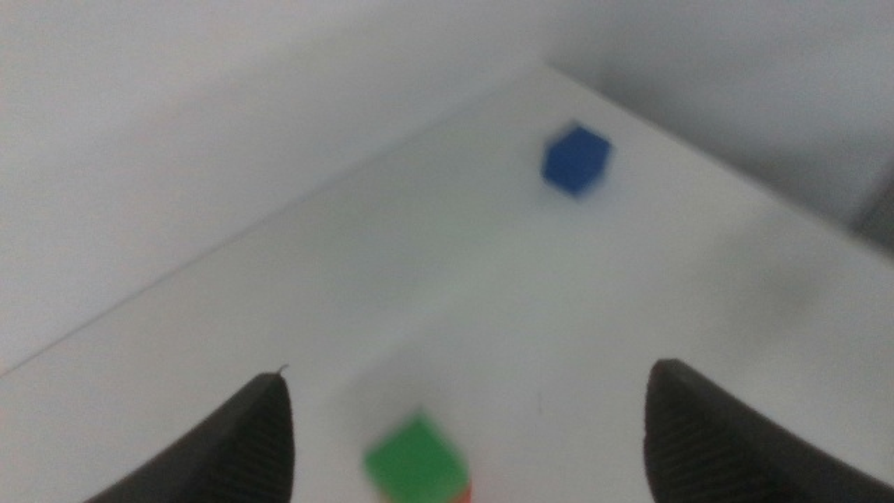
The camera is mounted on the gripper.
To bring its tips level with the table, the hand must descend 0.39 m.
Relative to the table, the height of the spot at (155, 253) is 0.04 m.
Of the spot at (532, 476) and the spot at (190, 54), the spot at (532, 476) is lower.
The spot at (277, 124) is 0.11 m above the table.
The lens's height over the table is 0.50 m.
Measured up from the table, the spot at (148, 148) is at 0.16 m.
